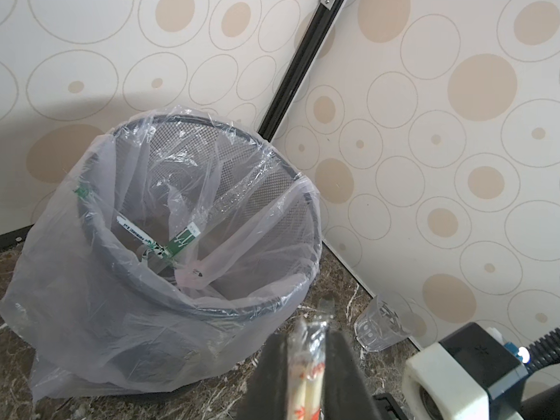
| required lateral move for the packaging at x=169, y=262 | Left. |
| depth reading for the packaging at x=169, y=262 | 14.1 inches. |
